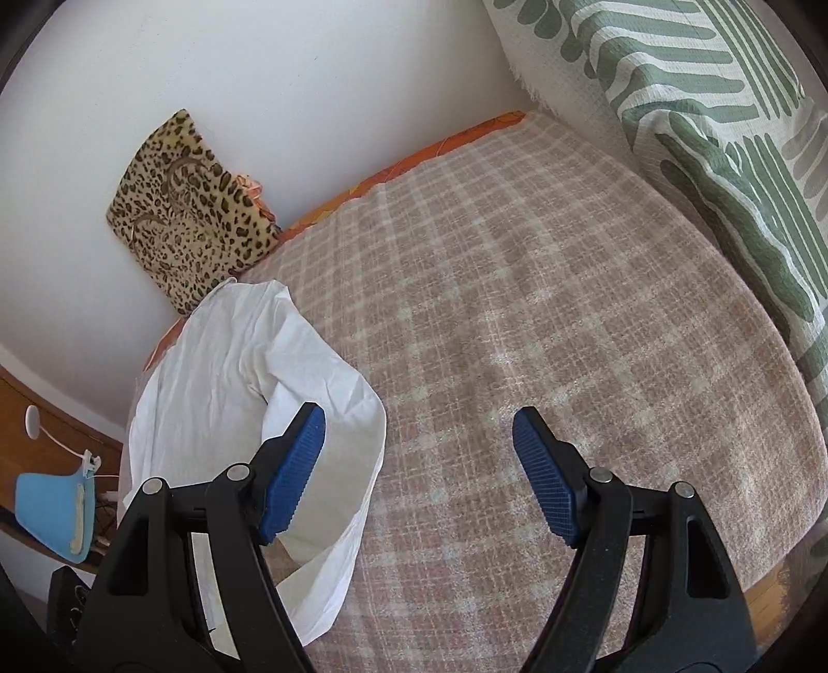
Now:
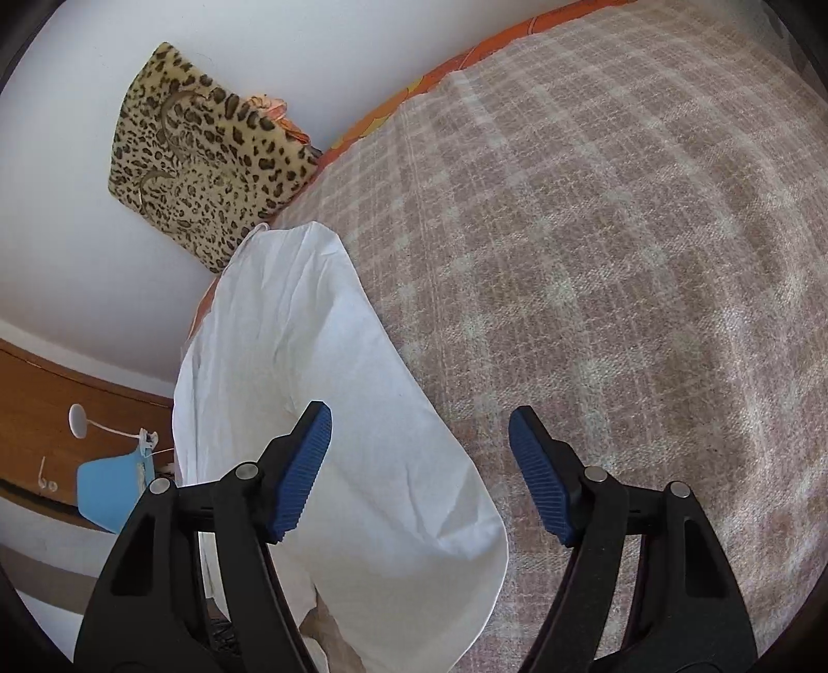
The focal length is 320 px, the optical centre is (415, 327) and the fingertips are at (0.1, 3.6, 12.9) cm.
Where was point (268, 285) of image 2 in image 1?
[236, 321]
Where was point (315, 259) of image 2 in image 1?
[271, 302]
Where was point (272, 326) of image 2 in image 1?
[237, 352]
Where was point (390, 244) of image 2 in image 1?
[322, 295]
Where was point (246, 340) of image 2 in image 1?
[212, 363]
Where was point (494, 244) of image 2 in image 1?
[377, 294]
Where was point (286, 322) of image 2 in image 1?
[248, 348]
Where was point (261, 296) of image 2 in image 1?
[230, 329]
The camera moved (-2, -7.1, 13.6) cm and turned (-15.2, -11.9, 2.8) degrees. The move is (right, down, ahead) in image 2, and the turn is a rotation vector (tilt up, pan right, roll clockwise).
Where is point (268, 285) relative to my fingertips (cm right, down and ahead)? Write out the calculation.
Match in image 1: (236, 321)
Lens distortion: too large to triangulate
Estimated depth ≈ 30.4 cm
Right of the camera ≈ -15.2 cm
Down from the camera ≈ -4.3 cm
From the fingertips = (right, down, depth) - fingertips = (-15.2, -4.3, 30.4) - (0.1, 3.6, 12.9) = (-15.3, -7.9, 17.5) cm
Between the fingers? no
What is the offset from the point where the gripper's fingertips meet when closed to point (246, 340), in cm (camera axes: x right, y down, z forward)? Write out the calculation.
Match in image 1: (212, 363)
Lens distortion: too large to triangulate
Estimated depth ≈ 30.7 cm
Right of the camera ≈ -18.1 cm
Down from the camera ≈ 1.4 cm
From the fingertips = (right, down, depth) - fingertips = (-18.1, 1.4, 30.7) - (0.1, 3.6, 12.9) = (-18.2, -2.2, 17.8) cm
Between the fingers? no
